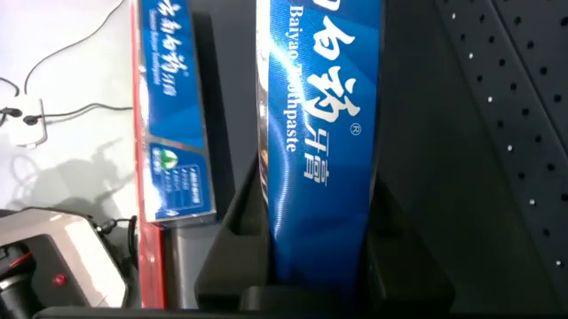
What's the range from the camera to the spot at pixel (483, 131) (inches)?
11.0in
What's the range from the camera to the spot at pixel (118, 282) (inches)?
30.6in
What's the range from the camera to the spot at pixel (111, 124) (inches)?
44.1in
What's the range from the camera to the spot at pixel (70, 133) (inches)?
43.4in
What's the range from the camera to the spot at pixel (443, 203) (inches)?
10.1in
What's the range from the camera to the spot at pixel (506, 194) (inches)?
10.2in
